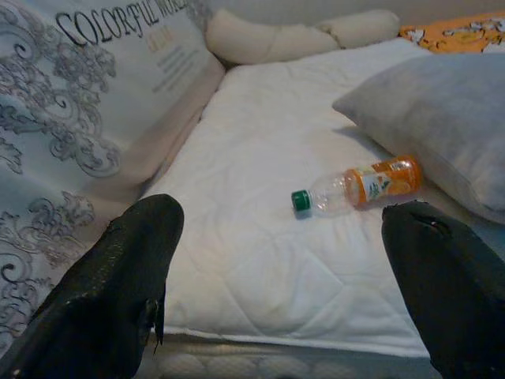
Compared to the pillow at (434, 108), which way vertically is the green cap at (301, 199) in the image, down or up?
Answer: down
Relative to the green cap at (301, 199), tell me if the pillow at (434, 108) is right or left in the image.
Answer: right
In this wrist-camera shot, is the pillow at (434, 108) to the right or the left of the bottle?
Answer: right
